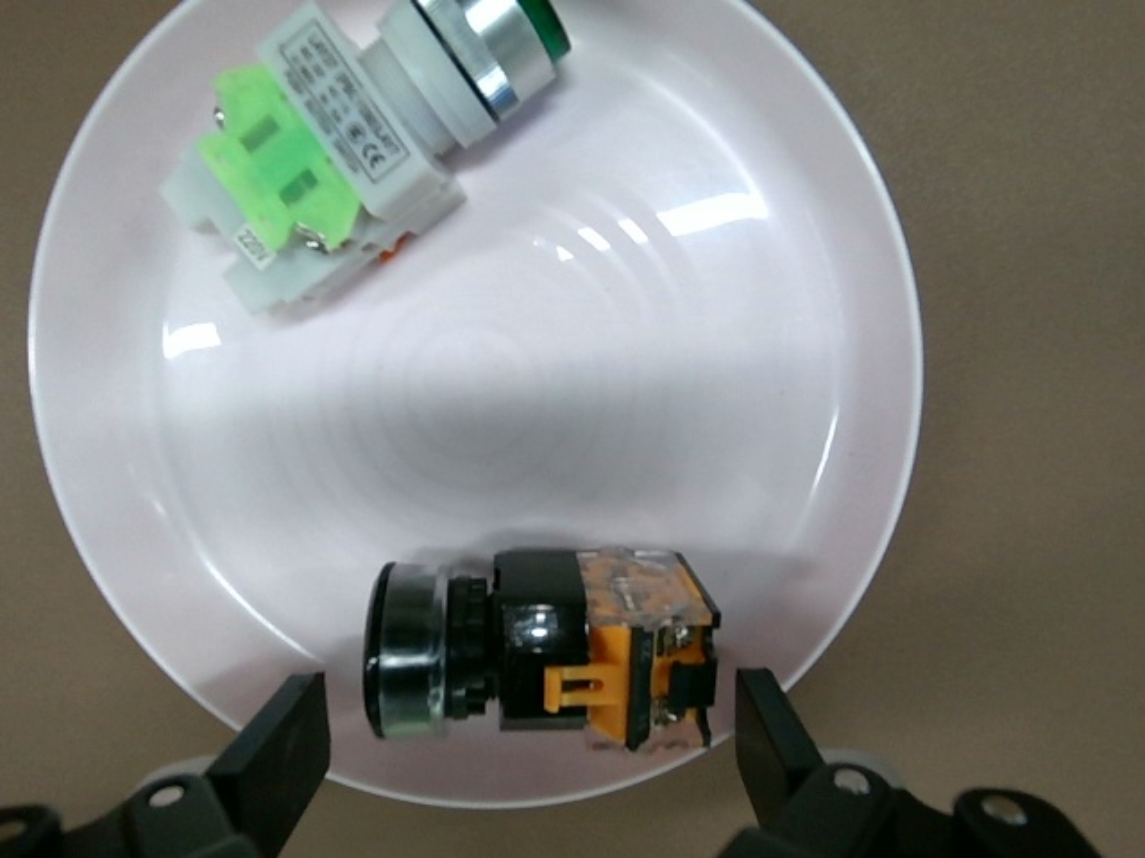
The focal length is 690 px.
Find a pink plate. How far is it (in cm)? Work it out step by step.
Location: (537, 376)
Endpoints: (34, 403), (920, 403)
Span in the image = 920 - 34 = 886 px
Physical span ≈ 18.3 cm
Depth = focal length · physical span / span in the image = 690 · 18.3 / 886 = 14.3 cm
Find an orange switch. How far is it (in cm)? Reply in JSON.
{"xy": [537, 647], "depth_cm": 13.2}
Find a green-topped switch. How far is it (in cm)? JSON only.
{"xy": [358, 133], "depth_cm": 12.5}
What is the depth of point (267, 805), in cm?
12.0
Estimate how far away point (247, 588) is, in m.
0.17
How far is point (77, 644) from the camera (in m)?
0.18
